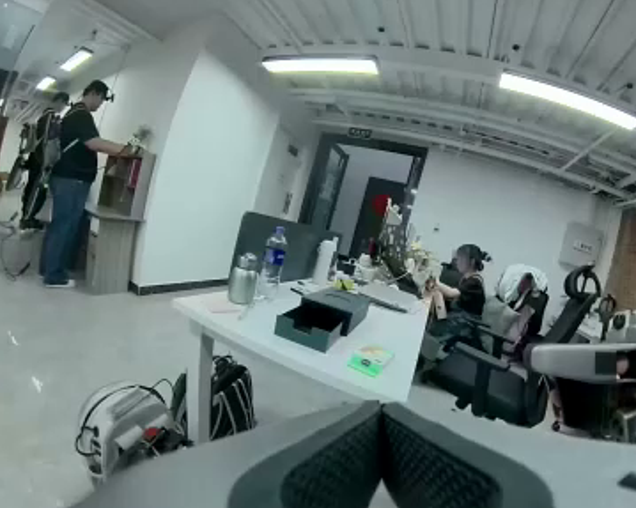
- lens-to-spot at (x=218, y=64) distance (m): 2.44
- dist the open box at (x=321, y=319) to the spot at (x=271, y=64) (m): 2.64
